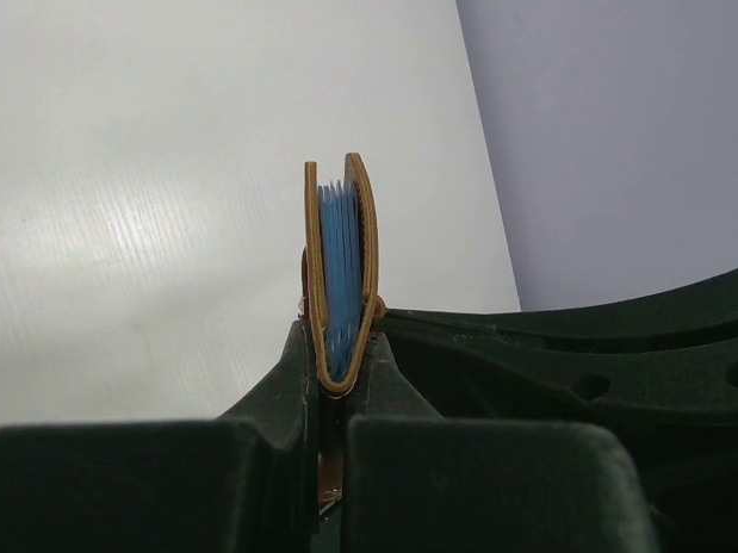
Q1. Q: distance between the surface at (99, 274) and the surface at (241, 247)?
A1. 10.9 cm

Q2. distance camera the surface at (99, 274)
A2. 30.7 cm

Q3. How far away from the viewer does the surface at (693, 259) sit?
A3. 58.8 cm

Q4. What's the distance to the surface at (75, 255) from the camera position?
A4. 29.8 cm

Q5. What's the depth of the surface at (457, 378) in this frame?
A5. 14.7 cm

